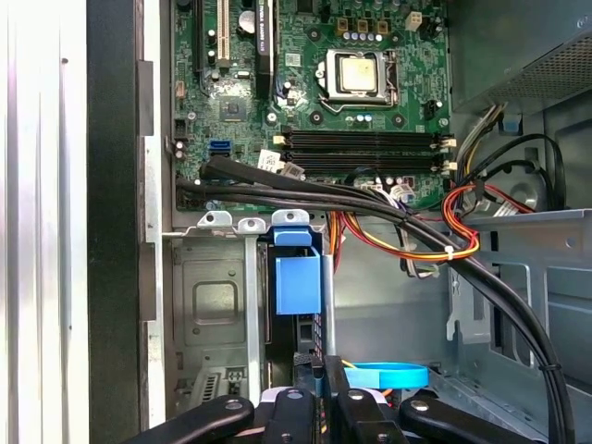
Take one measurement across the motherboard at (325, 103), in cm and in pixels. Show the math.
Actual size ≈ 24.4 cm
Edge pixels: (174, 103), (448, 103)
Size in the image = 448 - 174 = 274 px
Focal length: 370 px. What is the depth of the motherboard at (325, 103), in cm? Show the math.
Depth = focal length · actual size / size in the image = 370 · 24.4 / 274 = 32.9 cm
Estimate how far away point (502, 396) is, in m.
0.28
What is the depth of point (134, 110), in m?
0.14
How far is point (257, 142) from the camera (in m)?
0.31
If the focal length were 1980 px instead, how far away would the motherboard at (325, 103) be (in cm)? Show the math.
Depth = focal length · actual size / size in the image = 1980 · 24.4 / 274 = 176.3 cm
